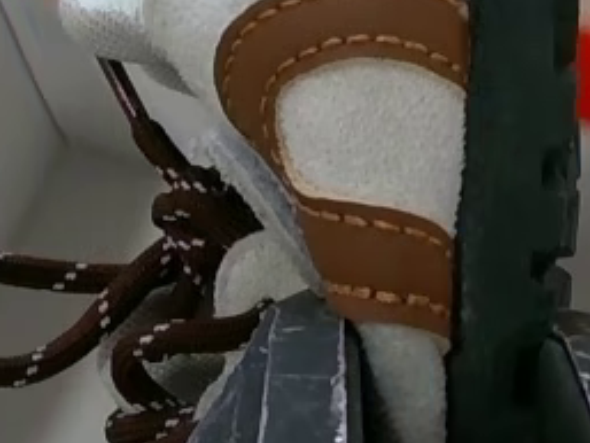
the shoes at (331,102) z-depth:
9 centimeters.
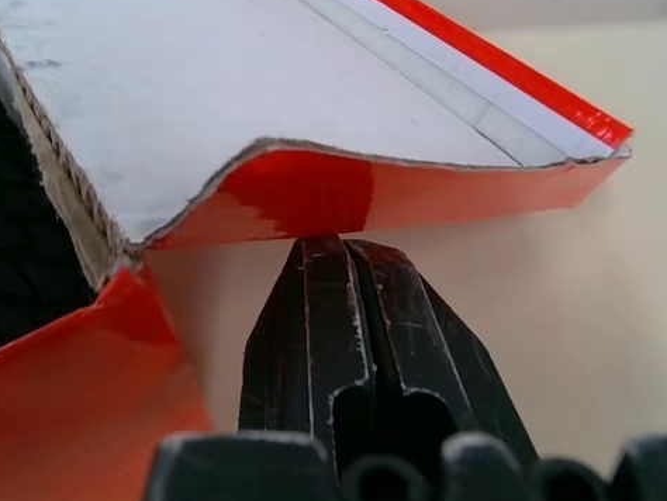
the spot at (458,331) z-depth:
7 centimeters.
